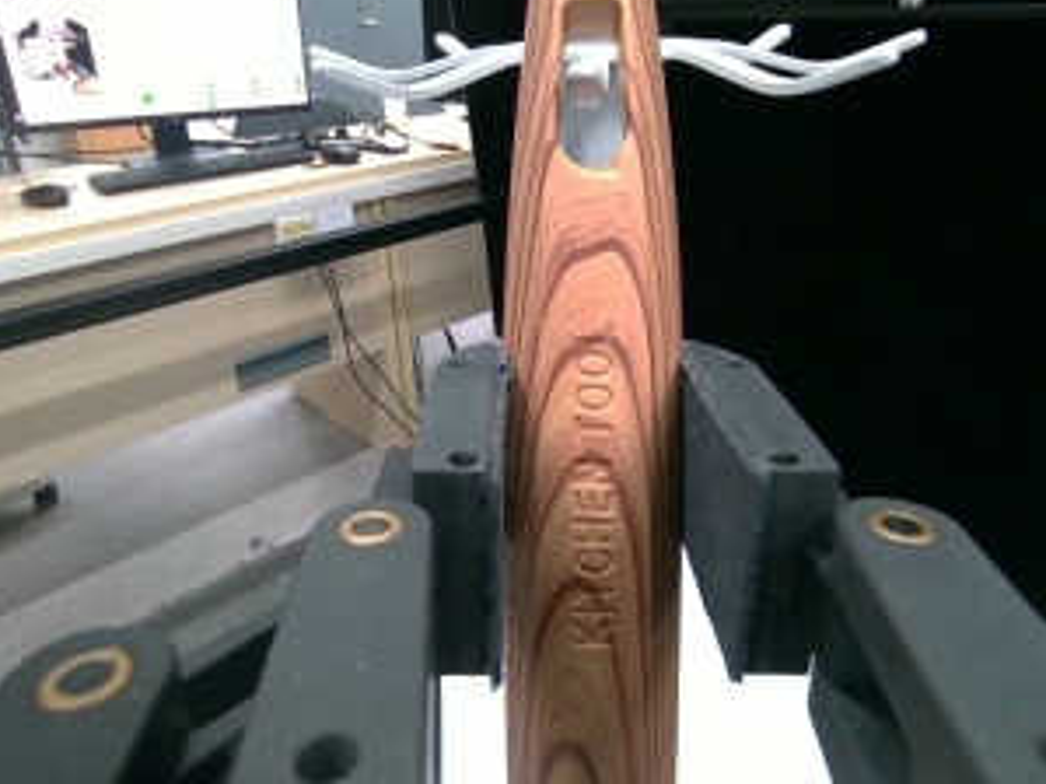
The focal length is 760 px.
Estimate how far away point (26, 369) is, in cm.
127.1
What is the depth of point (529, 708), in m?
0.104
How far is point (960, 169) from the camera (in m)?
0.950
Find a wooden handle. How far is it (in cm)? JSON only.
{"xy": [589, 243], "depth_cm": 9.8}
